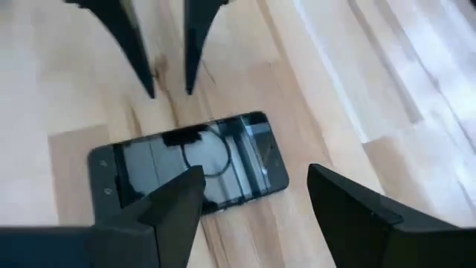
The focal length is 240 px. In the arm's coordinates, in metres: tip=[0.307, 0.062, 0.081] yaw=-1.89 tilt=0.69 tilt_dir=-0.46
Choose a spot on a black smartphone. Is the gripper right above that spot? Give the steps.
Black smartphone: pixel (228, 145)
Where the gripper would land: (238, 192)
Error right in the picture ≈ -0.007 m
Error up in the picture ≈ 0.039 m
Picture right, in the arm's axes = (cos(yaw), sin(yaw)) = (cos(-1.89), sin(-1.89)) = (-0.314, -0.949)
Picture up, in the arm's axes = (-sin(yaw), cos(yaw)) = (0.949, -0.314)
Move = error right × picture right + error up × picture up = -0.007 × (-0.314, -0.949) + 0.039 × (0.949, -0.314) = (0.039, -0.006) m
Goal = tip + move = (0.307, 0.062) + (0.039, -0.006) = (0.346, 0.056) m
Distance to move = √(0.039² + (-0.006)²) = 0.039 m
Lined up (within 0.02 m)? 0.039 ≥ 0.02, so no
